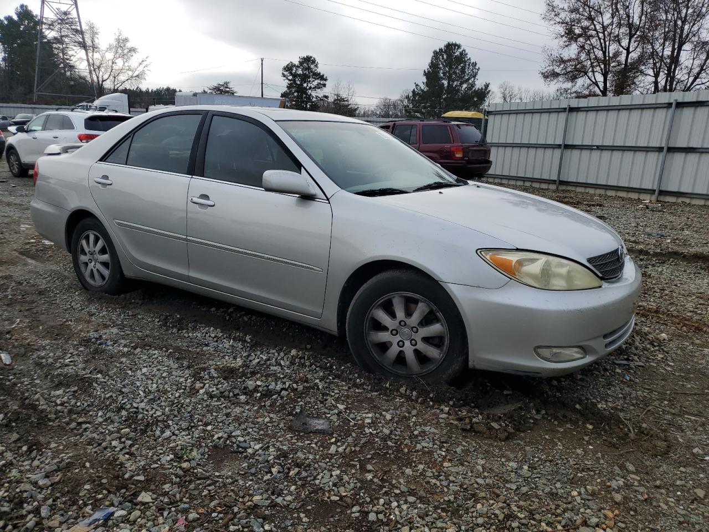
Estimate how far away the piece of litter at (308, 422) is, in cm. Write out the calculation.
Opposite edges: (289, 424), (332, 431)
Physical size ~ 23.4 cm
Size in the image = sqrt((332 - 289)**2 + (431 - 424)**2) = 44 px
Focal length ~ 530 px
Distance = focal length * physical size / size in the image = 530 * 23.4 / 44 = 281.9 cm
